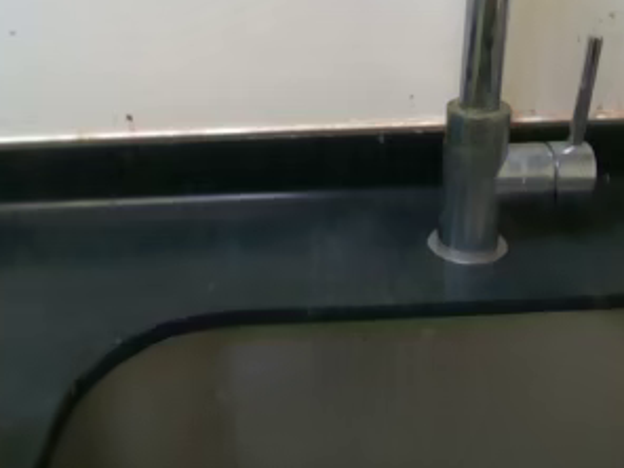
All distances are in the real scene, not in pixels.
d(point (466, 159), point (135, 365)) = 21 cm.
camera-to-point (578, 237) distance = 42 cm.
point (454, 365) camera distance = 37 cm.
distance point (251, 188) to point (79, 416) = 21 cm.
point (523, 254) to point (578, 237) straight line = 4 cm.
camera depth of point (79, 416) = 32 cm.
